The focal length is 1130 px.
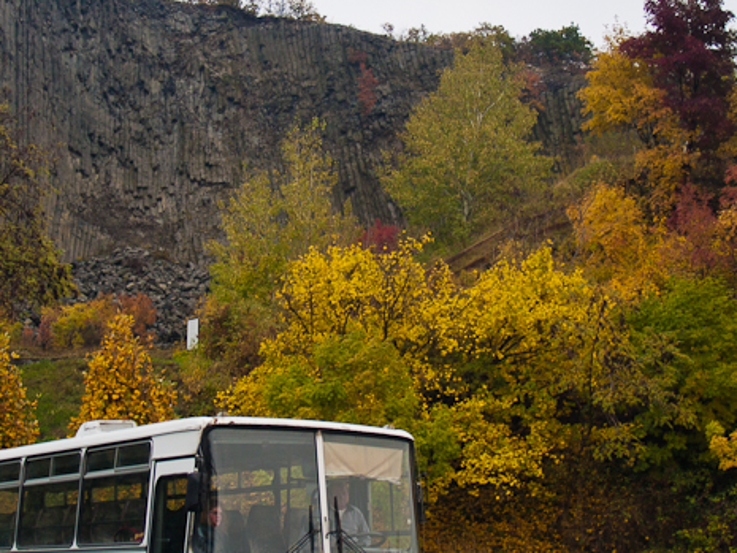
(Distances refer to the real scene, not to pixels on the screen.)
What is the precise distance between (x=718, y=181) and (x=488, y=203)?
2279cm

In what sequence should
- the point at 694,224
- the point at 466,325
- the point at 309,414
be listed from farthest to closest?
1. the point at 694,224
2. the point at 466,325
3. the point at 309,414

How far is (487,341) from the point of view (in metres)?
33.4

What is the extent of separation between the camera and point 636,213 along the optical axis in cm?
4370

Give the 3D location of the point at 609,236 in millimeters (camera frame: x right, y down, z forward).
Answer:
(9093, -1482, 42882)

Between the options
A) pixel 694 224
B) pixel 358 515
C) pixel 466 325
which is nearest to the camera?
pixel 358 515

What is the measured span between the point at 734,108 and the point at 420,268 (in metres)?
20.1

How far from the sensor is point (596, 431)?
33494 millimetres

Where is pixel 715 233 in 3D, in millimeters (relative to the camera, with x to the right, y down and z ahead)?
(11632, -1421, 38141)

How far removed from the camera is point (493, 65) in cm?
7372

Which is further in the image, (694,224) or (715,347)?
(694,224)

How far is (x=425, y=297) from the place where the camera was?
109ft

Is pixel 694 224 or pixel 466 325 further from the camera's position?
pixel 694 224

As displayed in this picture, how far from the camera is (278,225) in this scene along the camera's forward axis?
57.8 metres

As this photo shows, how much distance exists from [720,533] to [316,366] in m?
12.1

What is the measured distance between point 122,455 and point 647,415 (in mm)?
24187

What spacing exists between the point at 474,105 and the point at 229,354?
33244mm

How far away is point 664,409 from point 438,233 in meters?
37.8

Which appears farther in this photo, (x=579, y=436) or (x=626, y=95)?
(x=626, y=95)

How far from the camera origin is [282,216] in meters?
61.7

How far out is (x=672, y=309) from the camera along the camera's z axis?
3445cm

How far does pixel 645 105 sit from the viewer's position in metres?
49.0

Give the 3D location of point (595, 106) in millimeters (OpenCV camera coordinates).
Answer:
(10147, -7576, 51120)
